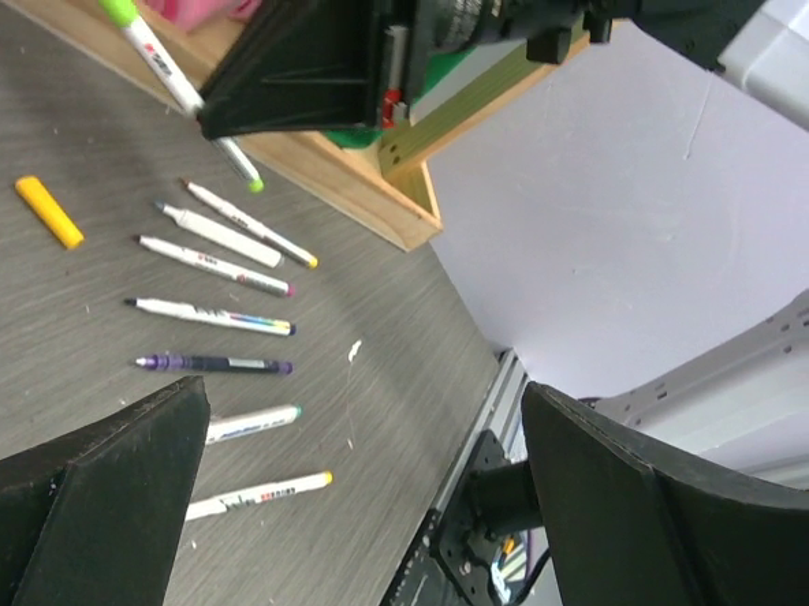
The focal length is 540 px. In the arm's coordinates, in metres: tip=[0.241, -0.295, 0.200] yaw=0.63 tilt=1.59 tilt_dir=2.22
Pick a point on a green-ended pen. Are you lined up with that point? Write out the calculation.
Green-ended pen: pixel (140, 27)
Going straight down, the gripper lands at: (64, 542)
Offset right in the image ≈ -0.092 m (as if seen from straight overhead; perspective puts the point's pixel right of the landing spot)
Offset up in the image ≈ 0.142 m
Image right, in the arm's axes = (cos(yaw), sin(yaw)) = (cos(0.63), sin(0.63)) = (0.808, 0.589)
Image up, in the arm's axes = (-sin(yaw), cos(yaw)) = (-0.589, 0.808)
Move = offset right * image right + offset up * image up = -0.092 * (0.808, 0.589) + 0.142 * (-0.589, 0.808) = (-0.158, 0.061) m
Target = tip + move = (0.241, -0.295) + (-0.158, 0.061) = (0.083, -0.234) m
Distance to move = sqrt((-0.158)^2 + 0.061^2) = 0.169 m
Lined up (within 0.02 m)? 0.169 >= 0.02, so no
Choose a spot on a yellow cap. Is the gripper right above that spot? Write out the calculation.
Yellow cap: pixel (33, 191)
Going straight down, the gripper lands at: (64, 542)
Offset right in the image ≈ -0.088 m
Offset up in the image ≈ 0.162 m
Image right, in the arm's axes = (cos(yaw), sin(yaw)) = (cos(0.63), sin(0.63)) = (0.808, 0.589)
Image up, in the arm's axes = (-sin(yaw), cos(yaw)) = (-0.589, 0.808)
Move = offset right * image right + offset up * image up = -0.088 * (0.808, 0.589) + 0.162 * (-0.589, 0.808) = (-0.167, 0.079) m
Target = tip + move = (0.241, -0.295) + (-0.167, 0.079) = (0.074, -0.216) m
Distance to move = sqrt((-0.167)^2 + 0.079^2) = 0.185 m
Lined up (within 0.02 m)? 0.185 >= 0.02, so no
